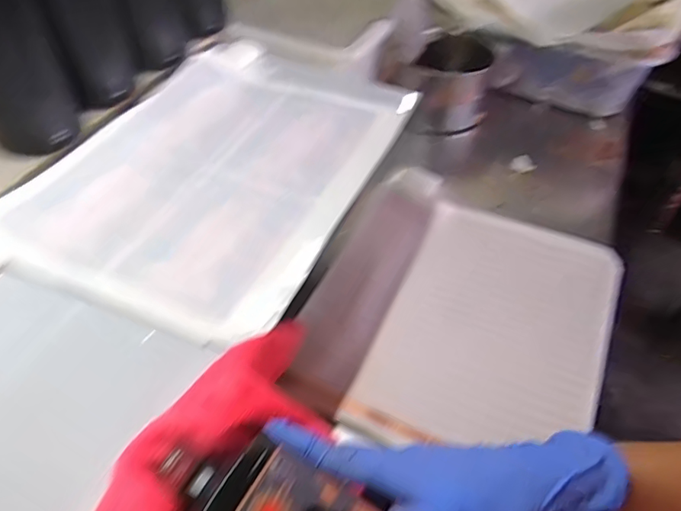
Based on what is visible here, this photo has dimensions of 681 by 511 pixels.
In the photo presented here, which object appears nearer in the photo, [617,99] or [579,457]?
[579,457]

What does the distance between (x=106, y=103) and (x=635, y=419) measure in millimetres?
827

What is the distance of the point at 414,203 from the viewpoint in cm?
60.8

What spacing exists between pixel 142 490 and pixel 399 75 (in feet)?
1.960

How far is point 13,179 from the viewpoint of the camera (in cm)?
44.2

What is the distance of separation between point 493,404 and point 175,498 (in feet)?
1.285

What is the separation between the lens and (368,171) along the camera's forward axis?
0.473 metres

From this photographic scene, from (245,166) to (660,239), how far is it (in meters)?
0.893

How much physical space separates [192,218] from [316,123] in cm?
15.4

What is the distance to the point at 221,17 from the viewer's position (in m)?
0.634

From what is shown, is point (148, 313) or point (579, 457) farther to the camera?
point (148, 313)

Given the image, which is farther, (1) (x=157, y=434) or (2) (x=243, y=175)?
(2) (x=243, y=175)

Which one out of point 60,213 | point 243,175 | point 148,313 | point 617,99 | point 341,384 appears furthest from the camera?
point 617,99

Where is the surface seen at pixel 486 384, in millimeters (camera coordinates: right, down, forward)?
(161, 143, 568)

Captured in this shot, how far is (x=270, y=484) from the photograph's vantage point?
247mm

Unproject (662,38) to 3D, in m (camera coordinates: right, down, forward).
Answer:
(0.378, -0.254, 0.621)

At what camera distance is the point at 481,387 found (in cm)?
56.7

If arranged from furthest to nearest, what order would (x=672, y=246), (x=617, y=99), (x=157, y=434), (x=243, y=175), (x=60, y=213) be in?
(x=672, y=246) > (x=617, y=99) > (x=243, y=175) > (x=60, y=213) > (x=157, y=434)

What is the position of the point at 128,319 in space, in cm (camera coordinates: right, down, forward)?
(-14.3, 4.3, 35.3)

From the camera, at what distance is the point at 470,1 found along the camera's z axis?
721mm

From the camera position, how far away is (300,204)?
0.439 metres

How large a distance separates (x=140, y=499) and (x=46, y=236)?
0.229 metres

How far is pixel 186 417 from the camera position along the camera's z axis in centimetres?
28.3
